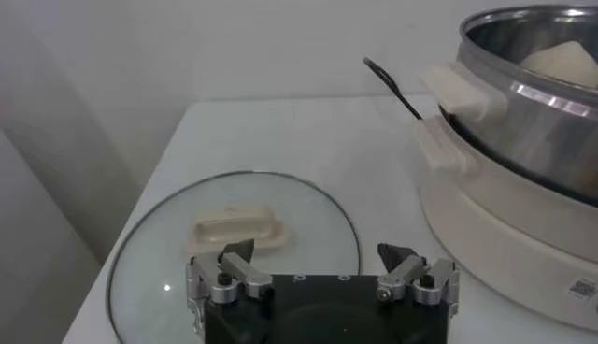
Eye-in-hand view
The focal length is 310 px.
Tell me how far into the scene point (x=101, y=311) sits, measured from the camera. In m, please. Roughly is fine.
0.30 m
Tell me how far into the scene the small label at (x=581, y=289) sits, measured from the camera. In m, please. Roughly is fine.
0.26 m
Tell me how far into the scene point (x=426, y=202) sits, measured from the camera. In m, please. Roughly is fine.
0.39 m
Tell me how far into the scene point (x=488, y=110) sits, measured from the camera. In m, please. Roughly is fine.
0.24 m
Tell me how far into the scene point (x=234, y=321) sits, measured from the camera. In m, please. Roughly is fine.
0.13 m
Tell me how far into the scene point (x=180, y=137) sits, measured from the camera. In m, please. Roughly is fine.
0.55 m
